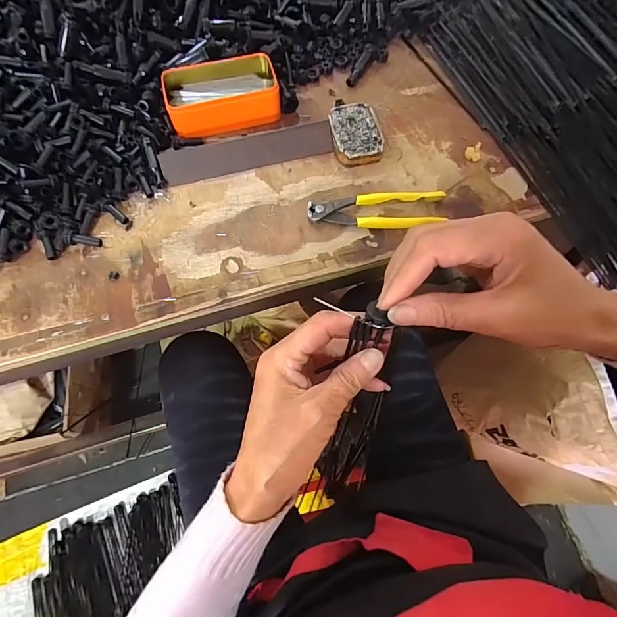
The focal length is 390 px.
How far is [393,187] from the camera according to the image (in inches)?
19.24

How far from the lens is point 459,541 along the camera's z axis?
39.5cm

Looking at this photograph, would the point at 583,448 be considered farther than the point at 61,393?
No

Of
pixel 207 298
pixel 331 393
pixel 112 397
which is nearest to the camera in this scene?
pixel 331 393

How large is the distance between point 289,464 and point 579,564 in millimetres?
1113

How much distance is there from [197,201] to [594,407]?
581mm

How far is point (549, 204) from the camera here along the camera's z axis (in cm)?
47.0

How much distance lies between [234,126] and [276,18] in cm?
19.1

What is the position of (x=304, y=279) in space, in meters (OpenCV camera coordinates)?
(-0.004, -0.033, 0.446)

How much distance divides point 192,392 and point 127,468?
2.446 feet

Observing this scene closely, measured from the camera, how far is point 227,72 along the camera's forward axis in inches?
20.38

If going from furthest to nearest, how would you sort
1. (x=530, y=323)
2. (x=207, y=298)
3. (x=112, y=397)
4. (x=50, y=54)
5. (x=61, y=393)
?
1. (x=112, y=397)
2. (x=61, y=393)
3. (x=50, y=54)
4. (x=207, y=298)
5. (x=530, y=323)

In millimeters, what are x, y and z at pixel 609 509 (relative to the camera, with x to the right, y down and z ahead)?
(641, 428, 826)

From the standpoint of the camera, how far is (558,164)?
0.48 metres

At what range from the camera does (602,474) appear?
0.55 metres

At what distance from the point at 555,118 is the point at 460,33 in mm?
194

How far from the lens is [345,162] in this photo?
487 millimetres

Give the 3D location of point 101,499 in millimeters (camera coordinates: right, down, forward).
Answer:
(-533, 492, 999)

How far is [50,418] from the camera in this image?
35.32 inches

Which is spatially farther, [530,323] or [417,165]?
[417,165]

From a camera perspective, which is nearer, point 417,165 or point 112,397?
point 417,165

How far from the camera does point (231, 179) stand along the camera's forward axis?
0.49m

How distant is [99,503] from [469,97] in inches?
46.45
